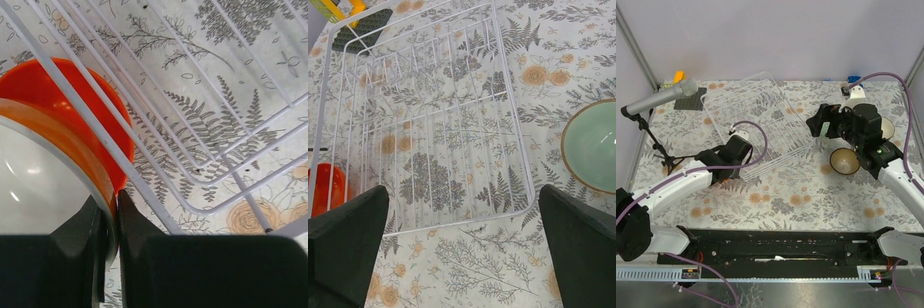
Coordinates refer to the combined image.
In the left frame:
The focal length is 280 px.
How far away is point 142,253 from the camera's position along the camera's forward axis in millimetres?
40

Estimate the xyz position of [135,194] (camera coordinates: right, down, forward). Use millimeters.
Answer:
(-17, 36, 240)

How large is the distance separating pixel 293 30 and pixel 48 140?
19.0 cm

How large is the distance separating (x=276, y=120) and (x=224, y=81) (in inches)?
1.86

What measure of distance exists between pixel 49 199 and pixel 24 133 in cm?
6.8

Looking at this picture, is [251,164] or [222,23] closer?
[222,23]

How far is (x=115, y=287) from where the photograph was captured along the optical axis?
26.3cm

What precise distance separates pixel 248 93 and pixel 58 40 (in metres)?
0.154

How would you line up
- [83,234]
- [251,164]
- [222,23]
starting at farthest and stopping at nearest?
1. [251,164]
2. [222,23]
3. [83,234]

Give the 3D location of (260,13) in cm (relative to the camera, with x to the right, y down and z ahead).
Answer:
(7.3, -9.8, 20.3)

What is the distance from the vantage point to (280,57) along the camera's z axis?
208 mm

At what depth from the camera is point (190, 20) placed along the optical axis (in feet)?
0.681

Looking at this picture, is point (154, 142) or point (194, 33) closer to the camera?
point (194, 33)

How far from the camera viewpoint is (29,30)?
0.215 m

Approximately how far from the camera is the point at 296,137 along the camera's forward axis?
0.219 meters

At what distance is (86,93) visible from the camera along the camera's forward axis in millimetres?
183

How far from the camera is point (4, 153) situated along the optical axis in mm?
134

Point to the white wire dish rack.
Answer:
(115, 152)
